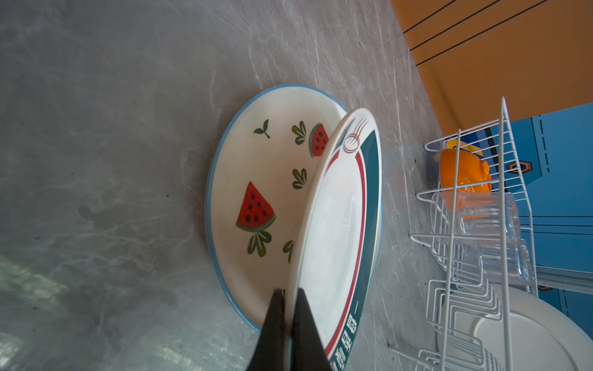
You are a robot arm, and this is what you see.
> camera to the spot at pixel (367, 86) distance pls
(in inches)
12.0 inches.
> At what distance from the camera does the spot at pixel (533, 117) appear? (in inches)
17.3 inches.
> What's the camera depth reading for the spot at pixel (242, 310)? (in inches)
5.2 inches.
